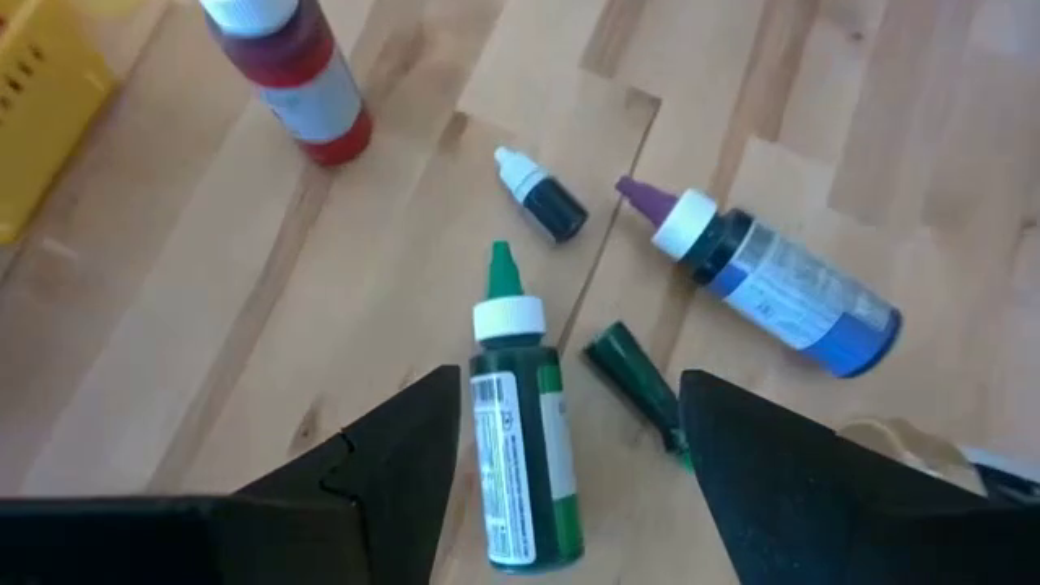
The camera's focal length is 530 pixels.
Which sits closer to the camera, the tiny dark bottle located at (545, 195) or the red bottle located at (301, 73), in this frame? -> red bottle
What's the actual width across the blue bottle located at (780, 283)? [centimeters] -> 3.4
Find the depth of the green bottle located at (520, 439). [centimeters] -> 18.0
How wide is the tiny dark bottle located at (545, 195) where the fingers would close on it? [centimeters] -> 1.8
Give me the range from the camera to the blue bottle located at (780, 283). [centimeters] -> 19.7
